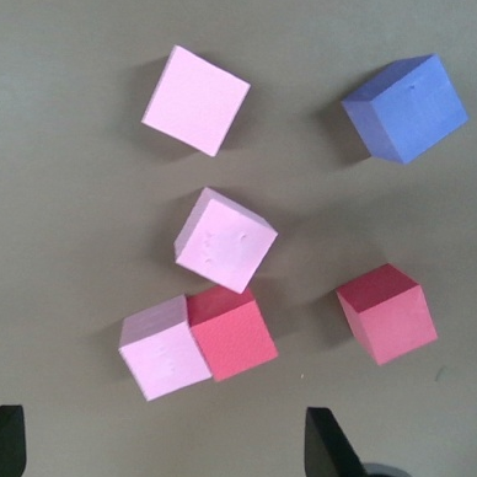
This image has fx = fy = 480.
Measured horizontally, which is nearer the right border of the photo: the pink block at pixel <197, 97> or the purple block at pixel <407, 107>?
the purple block
Suppose the red block at pixel <230, 331> leans over sideways onto the purple block at pixel <407, 107>. Which side of the red block at pixel <230, 331> should be propped, left or right, camera's view?
right
In a sideways sweep starting at the far right edge of the camera view, does the gripper line up with the red block at pixel <230, 331> before or after its current spot?
before
